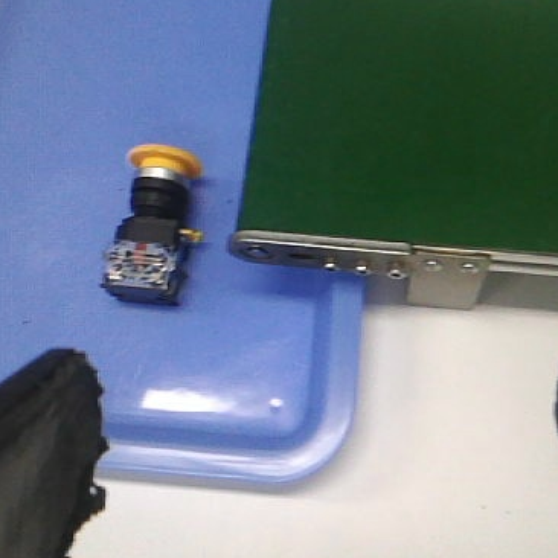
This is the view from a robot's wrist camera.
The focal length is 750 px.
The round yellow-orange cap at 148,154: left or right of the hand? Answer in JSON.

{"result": "left"}

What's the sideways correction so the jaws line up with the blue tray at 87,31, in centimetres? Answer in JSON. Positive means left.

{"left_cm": 13.8}

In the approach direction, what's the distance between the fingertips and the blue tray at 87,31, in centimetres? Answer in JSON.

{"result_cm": 36.4}

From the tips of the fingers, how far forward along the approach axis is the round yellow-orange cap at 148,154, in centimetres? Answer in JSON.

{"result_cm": 26.7}

